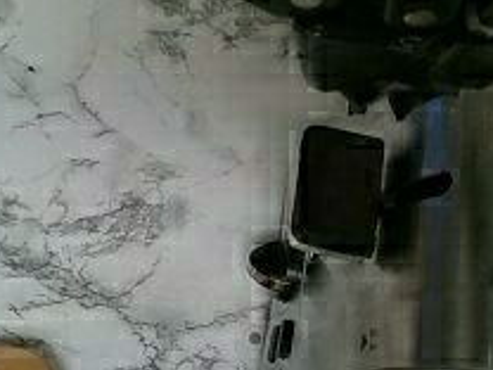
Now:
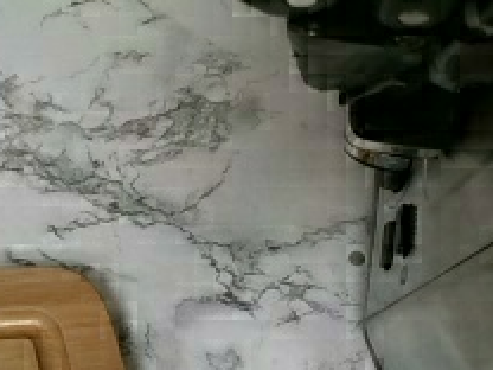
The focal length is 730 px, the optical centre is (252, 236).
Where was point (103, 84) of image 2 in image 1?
[60, 186]
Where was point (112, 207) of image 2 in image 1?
[62, 291]
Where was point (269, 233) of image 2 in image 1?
[187, 316]
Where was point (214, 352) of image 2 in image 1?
out of view
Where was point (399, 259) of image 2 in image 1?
[279, 360]
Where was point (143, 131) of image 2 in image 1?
[91, 227]
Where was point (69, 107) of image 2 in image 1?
[32, 206]
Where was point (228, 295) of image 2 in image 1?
[152, 366]
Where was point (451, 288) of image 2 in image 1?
out of view
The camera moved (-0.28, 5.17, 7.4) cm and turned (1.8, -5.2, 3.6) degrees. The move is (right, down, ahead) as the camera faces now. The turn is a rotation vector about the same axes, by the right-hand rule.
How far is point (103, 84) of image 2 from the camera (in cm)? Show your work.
Same point in image 1: (60, 186)
Lens distortion: small
Corrected for the turn = (60, 186) rotated by (-1.8, 5.2, -3.6) degrees = (128, 220)
Parallax in y = 220 − 84 = 136 px
Pixels from centre = 220 − 236 = -16 px
Depth = (focal length × move down − pixels from centre × move ahead) ÷ parallax = (730 × 5.17 − (-16) × 7.4) ÷ 136 = (3774.1 − (-118.4)) ÷ 136 = 3892.5 ÷ 136 = 28.6 cm
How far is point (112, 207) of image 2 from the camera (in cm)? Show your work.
Same point in image 1: (62, 291)
Lens distortion: small
Corrected for the turn = (62, 291) rotated by (-1.8, 5.2, -3.6) degrees = (135, 322)
Parallax in y = 322 − 207 = 115 px
Pixels from centre = 322 − 236 = 86 px
Depth = (focal length × move down − pixels from centre × move ahead) ÷ parallax = (730 × 5.17 − 86 × 7.4) ÷ 115 = (3774.1 − 636.4) ÷ 115 = 3137.7 ÷ 115 = 27.3 cm
